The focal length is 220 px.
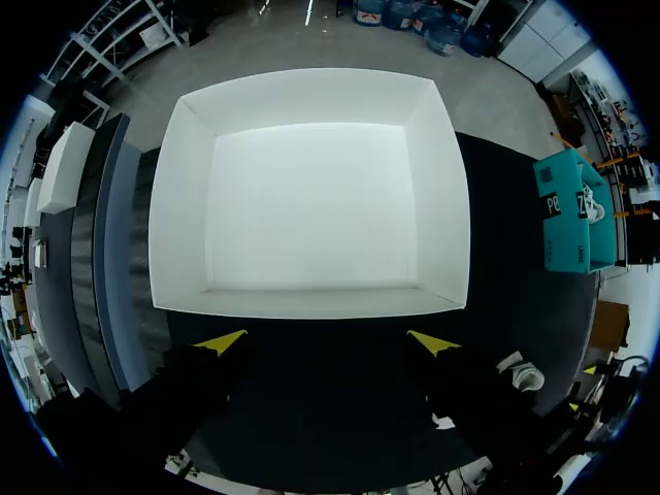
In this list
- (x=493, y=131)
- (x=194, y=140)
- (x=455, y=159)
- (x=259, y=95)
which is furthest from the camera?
(x=493, y=131)

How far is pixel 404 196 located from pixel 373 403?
1.294ft

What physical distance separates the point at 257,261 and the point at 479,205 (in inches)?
16.93

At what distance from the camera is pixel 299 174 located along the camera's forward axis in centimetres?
34.6

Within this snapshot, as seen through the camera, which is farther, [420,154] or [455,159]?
[420,154]

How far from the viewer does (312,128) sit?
0.346m

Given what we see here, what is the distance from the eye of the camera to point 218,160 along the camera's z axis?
13.60 inches

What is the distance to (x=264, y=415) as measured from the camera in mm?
347

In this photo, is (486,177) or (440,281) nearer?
(440,281)

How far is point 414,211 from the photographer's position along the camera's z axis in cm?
34.7

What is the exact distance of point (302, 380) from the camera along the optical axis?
0.347m

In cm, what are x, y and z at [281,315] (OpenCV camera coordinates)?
(-4.7, 6.3, 21.0)

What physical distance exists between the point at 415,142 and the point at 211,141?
0.372m

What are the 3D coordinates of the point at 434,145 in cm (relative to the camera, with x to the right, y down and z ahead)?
(15.0, -15.1, 25.4)

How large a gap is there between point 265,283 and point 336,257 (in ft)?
0.407

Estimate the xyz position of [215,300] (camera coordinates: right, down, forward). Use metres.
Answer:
(-0.155, 0.065, 0.266)

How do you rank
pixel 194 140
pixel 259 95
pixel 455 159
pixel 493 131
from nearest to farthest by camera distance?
pixel 455 159 < pixel 259 95 < pixel 194 140 < pixel 493 131

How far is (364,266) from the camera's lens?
1.139 feet

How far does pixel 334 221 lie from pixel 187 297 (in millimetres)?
260

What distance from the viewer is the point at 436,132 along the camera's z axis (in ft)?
0.785

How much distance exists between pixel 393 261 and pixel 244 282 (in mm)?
249

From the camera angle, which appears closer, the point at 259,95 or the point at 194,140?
the point at 259,95

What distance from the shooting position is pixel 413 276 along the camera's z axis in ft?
1.139
